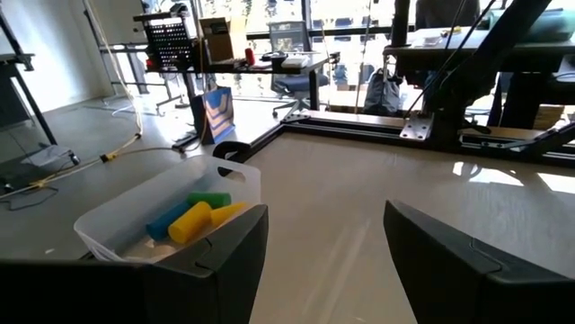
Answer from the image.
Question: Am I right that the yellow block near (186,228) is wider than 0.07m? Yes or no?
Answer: no

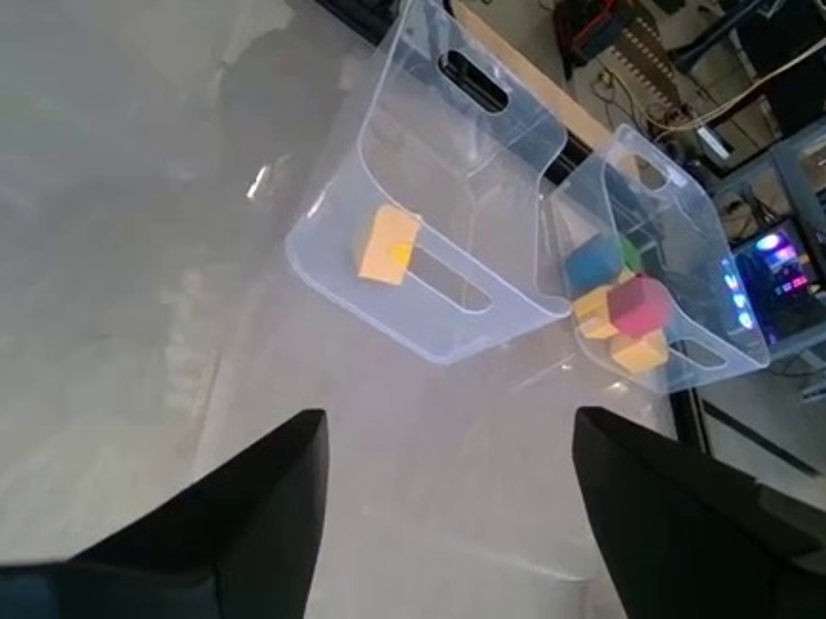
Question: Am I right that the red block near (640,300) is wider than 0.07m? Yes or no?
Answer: no

